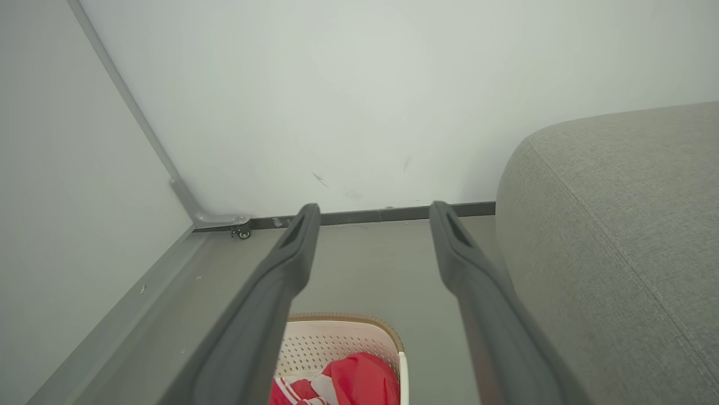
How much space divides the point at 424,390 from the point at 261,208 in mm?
762

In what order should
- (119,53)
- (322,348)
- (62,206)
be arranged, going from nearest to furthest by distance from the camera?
(322,348)
(62,206)
(119,53)

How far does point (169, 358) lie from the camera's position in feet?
2.214

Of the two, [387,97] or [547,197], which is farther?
[387,97]

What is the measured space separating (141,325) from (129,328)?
0.097ft

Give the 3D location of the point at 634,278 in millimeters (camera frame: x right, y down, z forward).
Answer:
(241, 48, 236)

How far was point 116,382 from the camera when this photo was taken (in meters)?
0.642

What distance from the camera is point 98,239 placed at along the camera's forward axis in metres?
0.695

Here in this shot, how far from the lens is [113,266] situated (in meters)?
0.723

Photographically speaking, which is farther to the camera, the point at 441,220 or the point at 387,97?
the point at 387,97

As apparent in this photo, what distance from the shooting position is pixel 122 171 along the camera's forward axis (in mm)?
773

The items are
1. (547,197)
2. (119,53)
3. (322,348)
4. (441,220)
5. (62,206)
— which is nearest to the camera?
(441,220)

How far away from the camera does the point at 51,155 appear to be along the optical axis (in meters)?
0.611

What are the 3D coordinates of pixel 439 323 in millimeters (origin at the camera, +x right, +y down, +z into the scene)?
(175, 220, 616)

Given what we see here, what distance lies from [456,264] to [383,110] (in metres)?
0.689

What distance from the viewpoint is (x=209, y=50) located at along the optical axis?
0.696m

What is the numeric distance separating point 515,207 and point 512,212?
0.058 feet

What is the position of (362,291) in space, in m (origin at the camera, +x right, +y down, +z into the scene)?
(0.005, 0.176, 0.726)

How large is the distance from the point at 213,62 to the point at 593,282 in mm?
896

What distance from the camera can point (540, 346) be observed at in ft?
0.199

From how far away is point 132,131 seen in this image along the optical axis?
0.814 m

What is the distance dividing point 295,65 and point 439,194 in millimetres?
514
